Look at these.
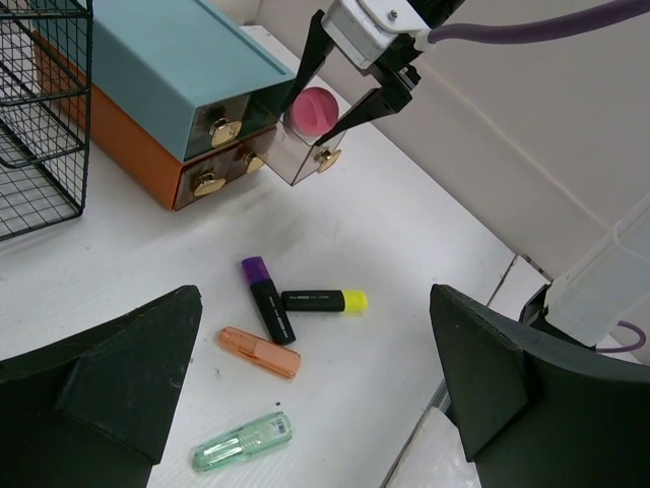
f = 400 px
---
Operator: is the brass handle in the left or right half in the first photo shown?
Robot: left
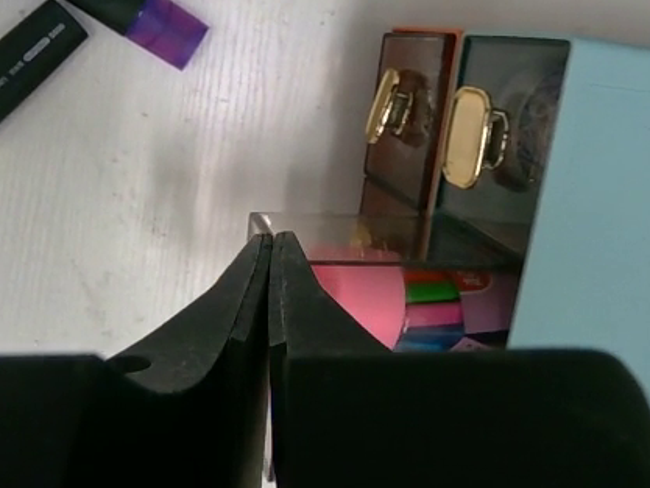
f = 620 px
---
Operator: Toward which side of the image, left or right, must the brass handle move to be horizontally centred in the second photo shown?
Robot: left
